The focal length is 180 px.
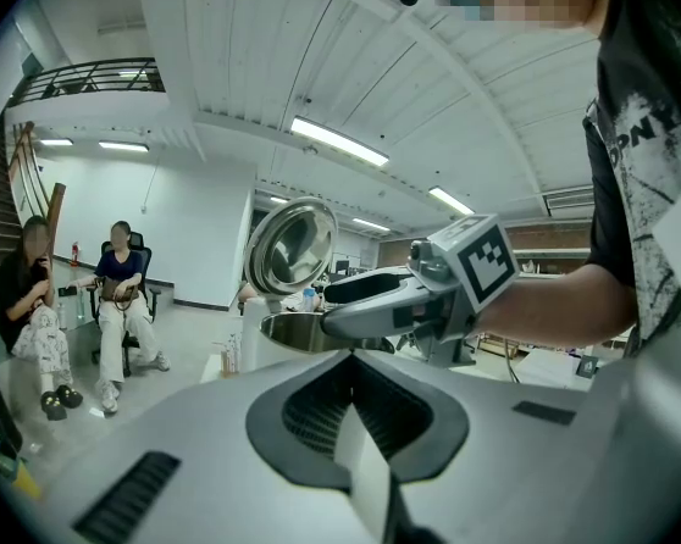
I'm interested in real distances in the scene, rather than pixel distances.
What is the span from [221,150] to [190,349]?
3287mm

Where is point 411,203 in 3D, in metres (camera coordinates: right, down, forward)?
(1.654, -1.603, 3.913)

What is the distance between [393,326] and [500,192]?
4.001 meters

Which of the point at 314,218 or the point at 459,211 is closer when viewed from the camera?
the point at 314,218

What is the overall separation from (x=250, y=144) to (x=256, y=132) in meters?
0.635

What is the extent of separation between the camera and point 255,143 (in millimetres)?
2500

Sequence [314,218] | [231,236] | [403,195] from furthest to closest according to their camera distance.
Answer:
[403,195], [231,236], [314,218]

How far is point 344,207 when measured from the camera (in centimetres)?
488.2

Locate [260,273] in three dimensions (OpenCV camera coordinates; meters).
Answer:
(-0.083, 0.002, 0.183)

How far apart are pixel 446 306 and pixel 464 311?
0.061 feet

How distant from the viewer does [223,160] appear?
2.922m

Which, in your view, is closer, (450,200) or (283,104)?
(283,104)

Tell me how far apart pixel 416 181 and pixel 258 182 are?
11.630ft

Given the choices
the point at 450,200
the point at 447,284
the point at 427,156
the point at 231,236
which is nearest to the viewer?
the point at 447,284

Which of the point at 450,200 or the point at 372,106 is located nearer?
the point at 372,106

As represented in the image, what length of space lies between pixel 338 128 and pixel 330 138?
537 millimetres

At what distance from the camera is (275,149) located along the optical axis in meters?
2.652

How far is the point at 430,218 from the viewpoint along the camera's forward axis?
446.9 centimetres

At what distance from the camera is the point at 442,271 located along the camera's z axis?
0.160m

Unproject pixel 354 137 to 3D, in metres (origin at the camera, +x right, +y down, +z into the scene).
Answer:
(0.175, -1.862, 2.167)

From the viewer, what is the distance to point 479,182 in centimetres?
247.0

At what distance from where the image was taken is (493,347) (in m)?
2.526

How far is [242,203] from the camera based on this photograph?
10.520 feet
